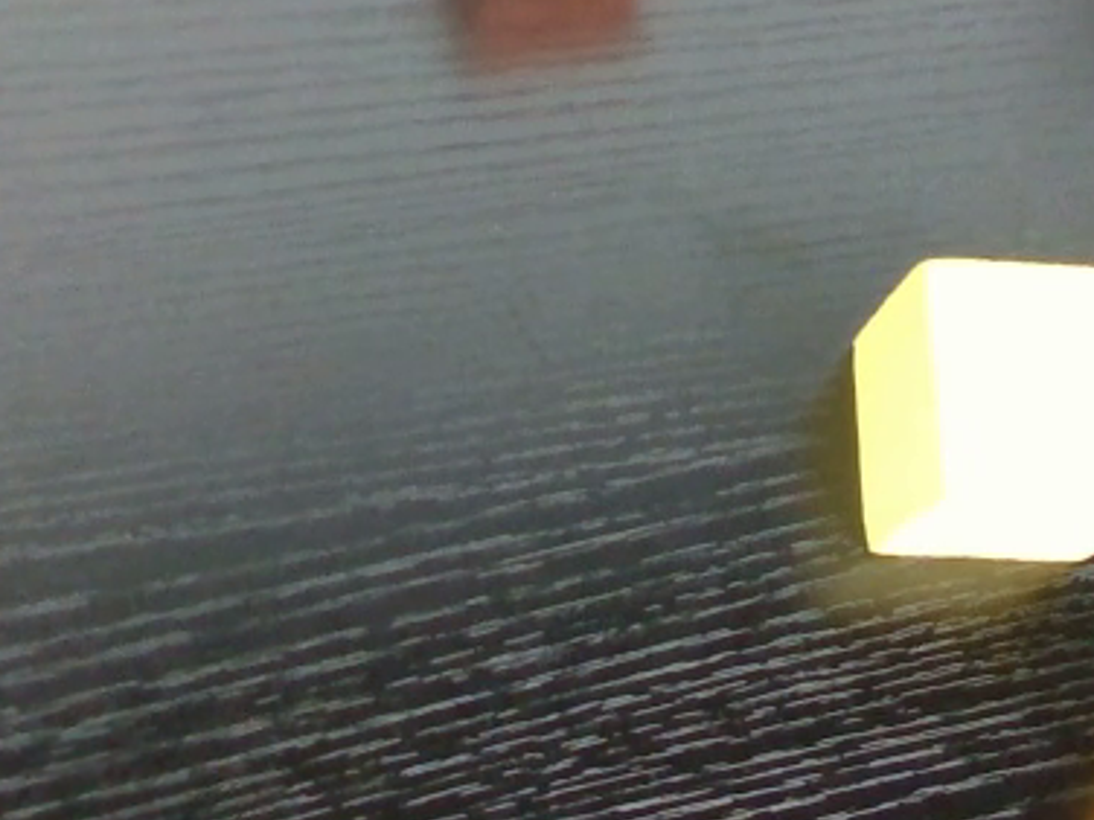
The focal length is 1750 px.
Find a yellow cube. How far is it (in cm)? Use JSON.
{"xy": [1013, 396], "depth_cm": 25.6}
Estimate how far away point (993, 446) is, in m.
0.252
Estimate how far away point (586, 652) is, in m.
0.266
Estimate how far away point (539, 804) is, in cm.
25.5
